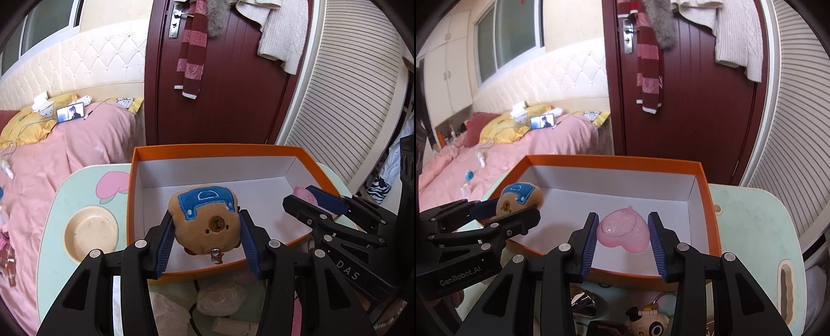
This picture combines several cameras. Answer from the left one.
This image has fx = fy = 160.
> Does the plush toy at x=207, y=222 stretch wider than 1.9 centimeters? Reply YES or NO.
YES.
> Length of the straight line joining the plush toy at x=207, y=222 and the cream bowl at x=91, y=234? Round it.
About 0.16 meters.
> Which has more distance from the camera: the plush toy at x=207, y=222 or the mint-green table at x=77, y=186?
The mint-green table.
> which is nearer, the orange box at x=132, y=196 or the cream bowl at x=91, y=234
The orange box.
